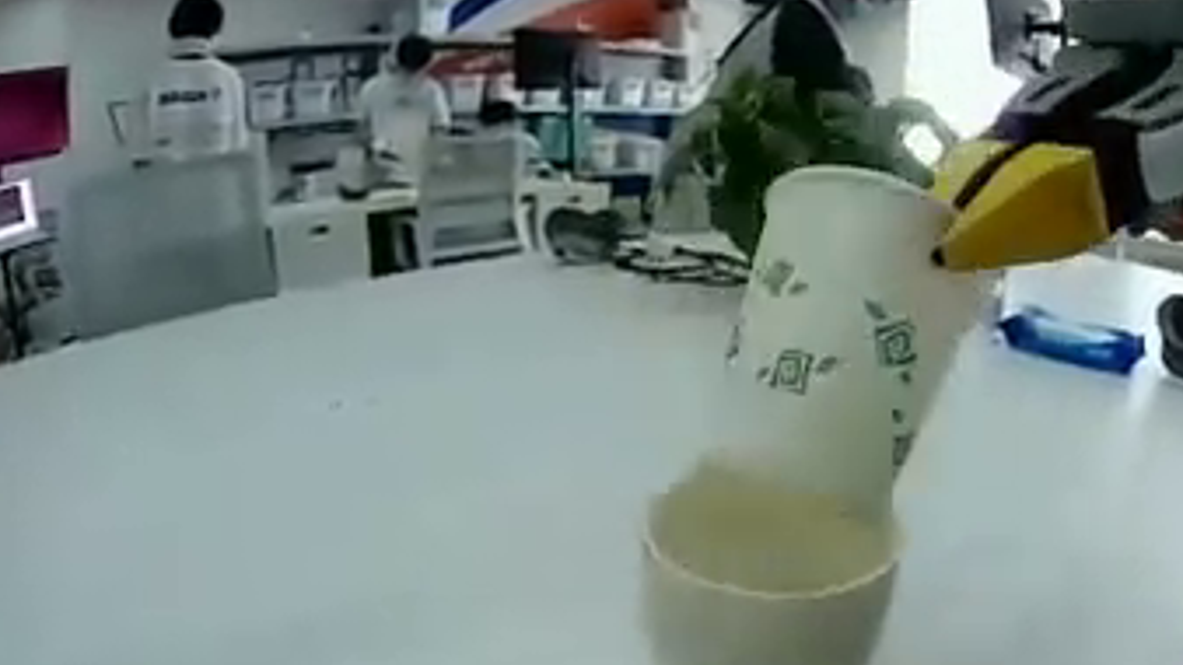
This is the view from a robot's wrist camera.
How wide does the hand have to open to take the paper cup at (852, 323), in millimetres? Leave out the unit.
57
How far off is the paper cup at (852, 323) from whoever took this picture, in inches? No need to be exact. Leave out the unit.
7
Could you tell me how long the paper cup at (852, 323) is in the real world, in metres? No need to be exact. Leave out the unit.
0.08
